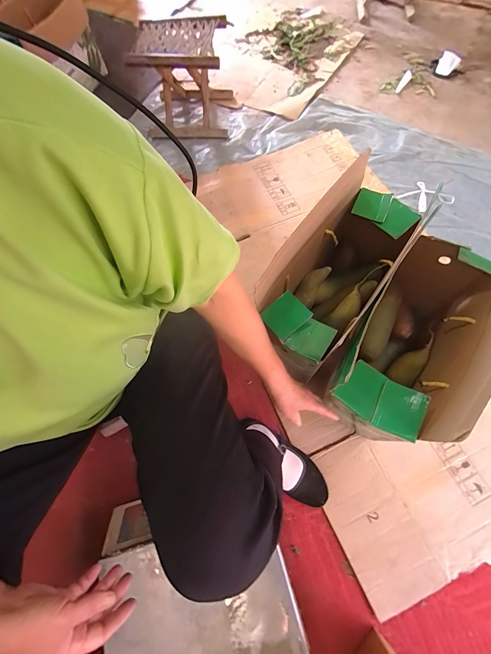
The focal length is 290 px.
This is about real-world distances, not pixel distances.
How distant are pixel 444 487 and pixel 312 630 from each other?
394 millimetres

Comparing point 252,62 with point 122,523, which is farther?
point 252,62

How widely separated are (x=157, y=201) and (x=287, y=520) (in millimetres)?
675

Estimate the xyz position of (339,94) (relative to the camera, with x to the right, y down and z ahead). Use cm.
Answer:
(37.7, -93.8, 115.0)

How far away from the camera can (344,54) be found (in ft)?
4.028

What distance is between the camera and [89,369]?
0.247 m

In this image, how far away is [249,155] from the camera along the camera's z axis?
3.385ft

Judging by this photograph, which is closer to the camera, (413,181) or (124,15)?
(413,181)

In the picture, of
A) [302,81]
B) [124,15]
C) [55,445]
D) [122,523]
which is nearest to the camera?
[55,445]

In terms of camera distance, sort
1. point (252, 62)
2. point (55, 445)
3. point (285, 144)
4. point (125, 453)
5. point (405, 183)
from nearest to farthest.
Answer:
point (55, 445) < point (125, 453) < point (405, 183) < point (285, 144) < point (252, 62)

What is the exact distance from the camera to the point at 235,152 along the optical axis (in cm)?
103.1

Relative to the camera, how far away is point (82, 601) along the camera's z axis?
33.2 cm

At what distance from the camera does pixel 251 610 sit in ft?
1.615

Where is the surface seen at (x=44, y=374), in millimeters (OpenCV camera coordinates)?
(-156, 37, 221)

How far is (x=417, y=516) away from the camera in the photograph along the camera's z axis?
0.603 metres

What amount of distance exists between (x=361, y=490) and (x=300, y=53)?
64.51 inches

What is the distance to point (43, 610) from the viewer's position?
0.307 metres

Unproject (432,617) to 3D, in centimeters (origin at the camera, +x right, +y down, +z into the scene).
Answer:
(36.2, 56.2, 55.2)

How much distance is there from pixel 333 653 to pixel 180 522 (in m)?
0.540

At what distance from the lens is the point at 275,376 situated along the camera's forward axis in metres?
0.455

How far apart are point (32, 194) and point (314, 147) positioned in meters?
1.086

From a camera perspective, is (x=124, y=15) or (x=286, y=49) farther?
(x=124, y=15)

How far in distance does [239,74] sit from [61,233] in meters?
1.505
